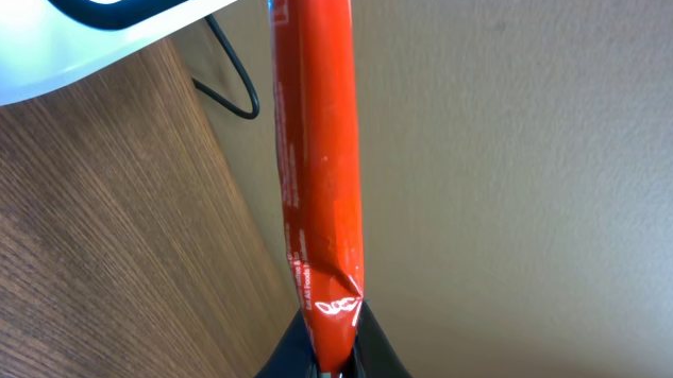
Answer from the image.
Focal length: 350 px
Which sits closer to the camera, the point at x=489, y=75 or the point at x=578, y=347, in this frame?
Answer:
the point at x=489, y=75
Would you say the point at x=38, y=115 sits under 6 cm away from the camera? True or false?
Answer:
false
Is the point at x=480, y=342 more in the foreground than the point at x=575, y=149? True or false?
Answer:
false
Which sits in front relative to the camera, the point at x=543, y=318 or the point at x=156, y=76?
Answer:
the point at x=156, y=76
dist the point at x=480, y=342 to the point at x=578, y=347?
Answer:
10.9 cm
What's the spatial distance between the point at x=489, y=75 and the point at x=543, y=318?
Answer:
30.1 cm
